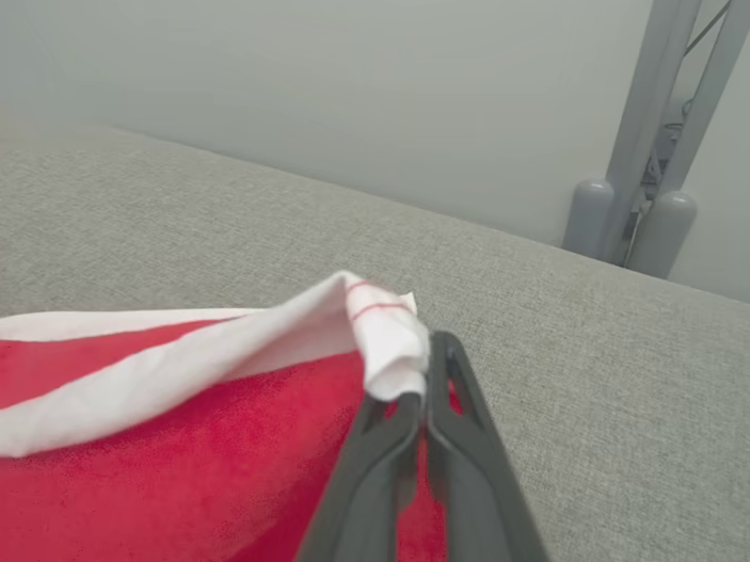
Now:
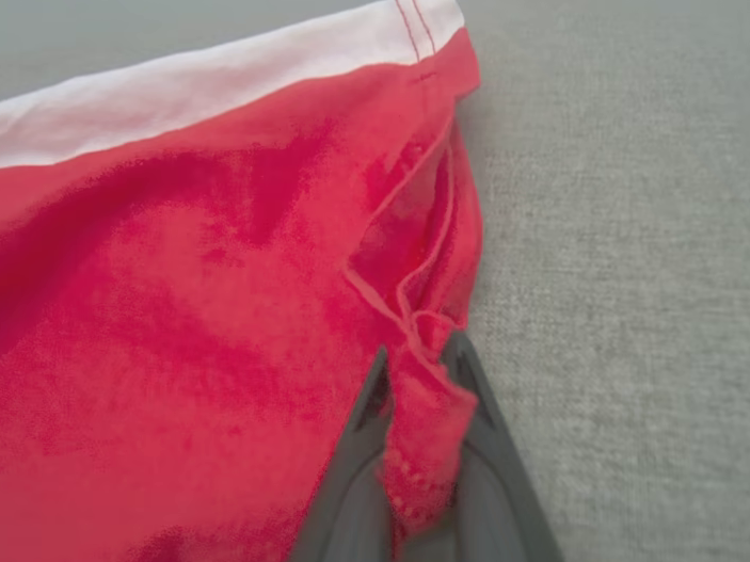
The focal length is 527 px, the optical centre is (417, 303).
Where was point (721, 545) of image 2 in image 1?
out of view
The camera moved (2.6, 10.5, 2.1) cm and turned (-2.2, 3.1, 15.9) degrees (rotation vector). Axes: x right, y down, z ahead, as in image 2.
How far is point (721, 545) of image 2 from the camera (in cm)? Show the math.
Same point in image 1: out of view, so can't triangulate
Depth ~ 7.4 cm
